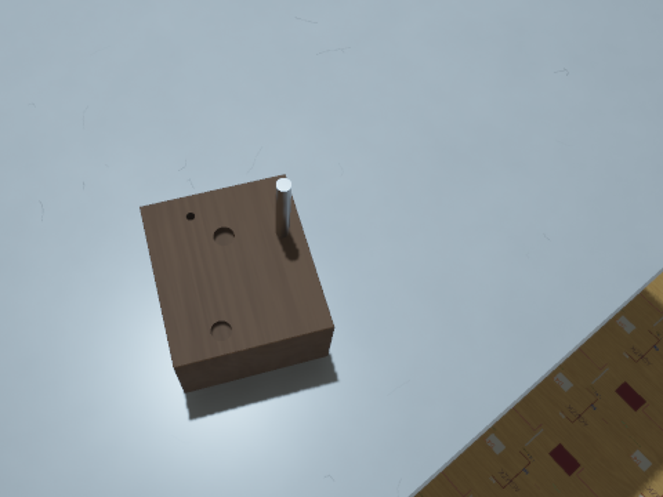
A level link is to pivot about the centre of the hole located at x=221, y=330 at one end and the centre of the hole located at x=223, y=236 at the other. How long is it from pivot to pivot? 6 cm.
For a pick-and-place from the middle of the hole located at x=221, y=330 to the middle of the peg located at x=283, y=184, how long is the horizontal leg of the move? 7 cm.
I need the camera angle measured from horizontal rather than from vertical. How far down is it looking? 63 deg.
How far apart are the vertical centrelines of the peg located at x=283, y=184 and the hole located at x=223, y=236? 3 cm.
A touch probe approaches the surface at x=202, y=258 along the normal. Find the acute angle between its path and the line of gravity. 0 deg.
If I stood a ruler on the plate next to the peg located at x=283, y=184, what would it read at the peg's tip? 5 cm.
